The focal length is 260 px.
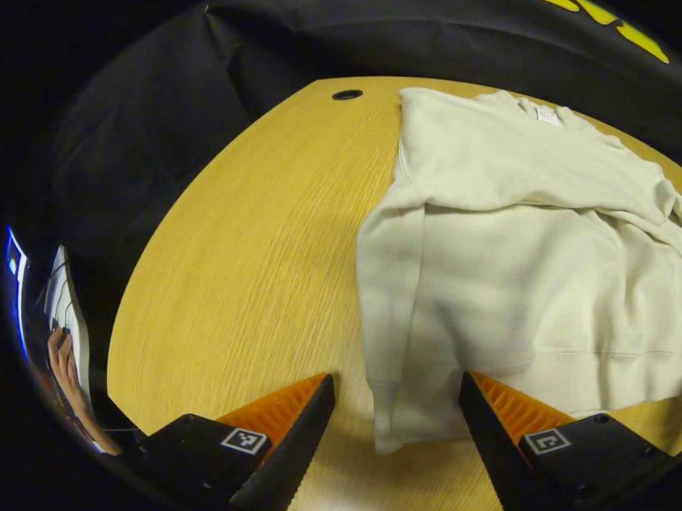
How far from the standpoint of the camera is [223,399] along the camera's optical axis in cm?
15.9

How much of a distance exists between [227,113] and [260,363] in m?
0.695

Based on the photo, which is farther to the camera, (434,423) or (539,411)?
(434,423)

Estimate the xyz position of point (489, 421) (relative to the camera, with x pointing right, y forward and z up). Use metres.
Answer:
(0.056, 0.072, -0.078)

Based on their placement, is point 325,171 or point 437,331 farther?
point 325,171

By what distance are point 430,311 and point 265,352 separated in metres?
0.121

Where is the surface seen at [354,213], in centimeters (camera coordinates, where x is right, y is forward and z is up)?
(1.1, 21.9, 4.1)

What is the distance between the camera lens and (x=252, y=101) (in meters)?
0.560

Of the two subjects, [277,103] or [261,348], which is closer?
[261,348]

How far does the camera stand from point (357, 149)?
0.888 ft

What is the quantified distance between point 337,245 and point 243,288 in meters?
0.089

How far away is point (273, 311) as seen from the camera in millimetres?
187

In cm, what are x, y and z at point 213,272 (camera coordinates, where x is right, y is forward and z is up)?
(-12.2, 22.4, -1.5)

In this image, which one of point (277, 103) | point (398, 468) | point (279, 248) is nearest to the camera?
point (398, 468)

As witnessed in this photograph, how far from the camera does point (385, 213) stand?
18.6 centimetres

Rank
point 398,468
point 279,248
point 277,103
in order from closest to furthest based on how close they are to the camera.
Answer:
point 398,468, point 279,248, point 277,103

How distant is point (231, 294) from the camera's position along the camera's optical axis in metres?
0.206

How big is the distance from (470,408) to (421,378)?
0.040m

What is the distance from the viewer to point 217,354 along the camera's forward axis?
0.180 m

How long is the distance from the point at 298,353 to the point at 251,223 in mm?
147

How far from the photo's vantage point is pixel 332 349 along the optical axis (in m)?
0.162

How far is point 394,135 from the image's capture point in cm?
27.5

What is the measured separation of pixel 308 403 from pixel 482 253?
0.494 ft
